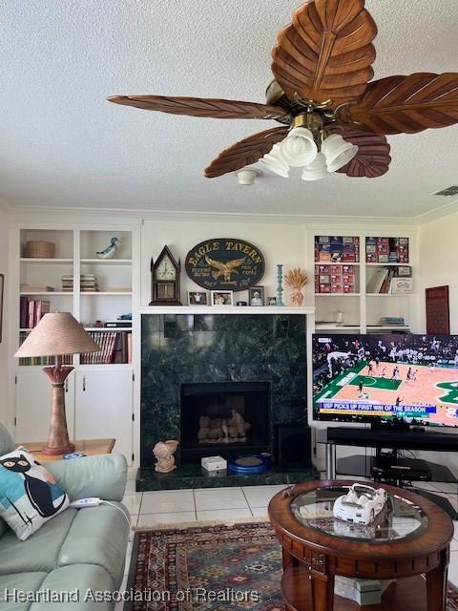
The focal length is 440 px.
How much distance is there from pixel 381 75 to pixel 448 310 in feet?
9.00

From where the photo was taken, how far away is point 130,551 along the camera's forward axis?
2.69m

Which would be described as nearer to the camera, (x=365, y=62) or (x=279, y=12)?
(x=365, y=62)

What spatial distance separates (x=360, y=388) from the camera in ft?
12.3

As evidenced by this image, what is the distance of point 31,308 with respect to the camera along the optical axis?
13.3 ft

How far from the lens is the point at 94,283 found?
418 centimetres

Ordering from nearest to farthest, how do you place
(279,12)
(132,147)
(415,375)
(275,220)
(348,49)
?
(348,49)
(279,12)
(132,147)
(415,375)
(275,220)

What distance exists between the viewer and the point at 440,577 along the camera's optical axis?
1.81 meters

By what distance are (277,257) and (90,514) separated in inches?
116

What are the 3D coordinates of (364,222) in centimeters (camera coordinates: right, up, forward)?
(140, 85, 448)

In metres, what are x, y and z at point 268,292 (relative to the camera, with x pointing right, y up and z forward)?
(0.40, 0.13, 4.39)

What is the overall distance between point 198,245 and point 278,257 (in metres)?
0.81

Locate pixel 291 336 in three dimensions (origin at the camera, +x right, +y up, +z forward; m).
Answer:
(0.62, -0.31, 4.30)

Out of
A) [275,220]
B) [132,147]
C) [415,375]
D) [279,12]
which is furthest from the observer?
[275,220]

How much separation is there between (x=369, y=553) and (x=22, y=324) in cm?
349

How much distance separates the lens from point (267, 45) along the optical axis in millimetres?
1640

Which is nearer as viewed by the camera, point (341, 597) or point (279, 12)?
point (279, 12)

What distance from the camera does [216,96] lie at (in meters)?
2.02

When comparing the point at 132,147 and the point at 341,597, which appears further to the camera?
the point at 132,147

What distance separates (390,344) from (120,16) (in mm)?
3139

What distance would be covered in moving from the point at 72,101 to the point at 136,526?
8.87 ft

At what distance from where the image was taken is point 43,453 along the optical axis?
8.93 feet

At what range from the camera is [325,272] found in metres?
4.47
